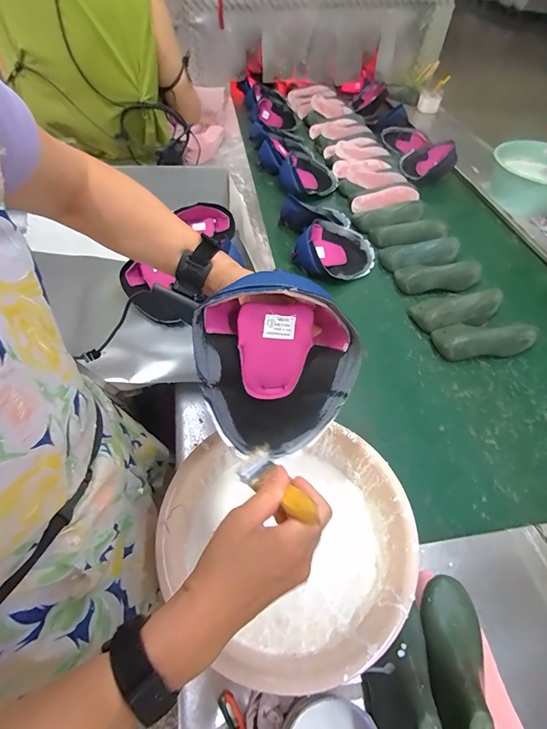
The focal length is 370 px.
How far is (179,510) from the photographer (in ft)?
1.53

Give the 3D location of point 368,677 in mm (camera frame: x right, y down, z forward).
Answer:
(116, 382, 447)

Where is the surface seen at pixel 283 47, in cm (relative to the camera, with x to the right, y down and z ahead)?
(4.9, -158.8, 183.3)

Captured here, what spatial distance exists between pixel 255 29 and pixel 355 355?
2.12 m

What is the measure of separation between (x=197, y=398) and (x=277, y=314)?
14.14 inches

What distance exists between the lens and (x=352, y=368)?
410 millimetres

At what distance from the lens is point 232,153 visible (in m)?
1.45

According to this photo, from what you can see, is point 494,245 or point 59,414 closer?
point 59,414

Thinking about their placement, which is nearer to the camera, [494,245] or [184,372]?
[184,372]

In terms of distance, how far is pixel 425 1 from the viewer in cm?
179.5

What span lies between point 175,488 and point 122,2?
1.09 m

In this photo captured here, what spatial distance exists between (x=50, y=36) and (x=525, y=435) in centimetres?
138.9

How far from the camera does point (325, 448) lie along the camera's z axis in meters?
0.56

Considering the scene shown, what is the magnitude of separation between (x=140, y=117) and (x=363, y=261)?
71.7 centimetres

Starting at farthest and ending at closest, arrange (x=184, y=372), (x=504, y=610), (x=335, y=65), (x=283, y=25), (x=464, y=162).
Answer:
(x=335, y=65) > (x=283, y=25) > (x=464, y=162) > (x=184, y=372) > (x=504, y=610)

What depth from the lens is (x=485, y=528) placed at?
60.3 cm

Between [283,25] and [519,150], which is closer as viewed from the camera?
[519,150]

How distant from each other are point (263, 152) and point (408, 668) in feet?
5.01

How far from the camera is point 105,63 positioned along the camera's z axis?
900 mm

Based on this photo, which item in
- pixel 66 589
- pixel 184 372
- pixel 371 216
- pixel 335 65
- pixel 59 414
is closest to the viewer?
pixel 59 414

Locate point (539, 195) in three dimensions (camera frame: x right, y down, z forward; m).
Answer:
(0.865, -0.551, 1.190)

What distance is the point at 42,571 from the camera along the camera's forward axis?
0.34 m

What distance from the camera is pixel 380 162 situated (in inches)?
53.80
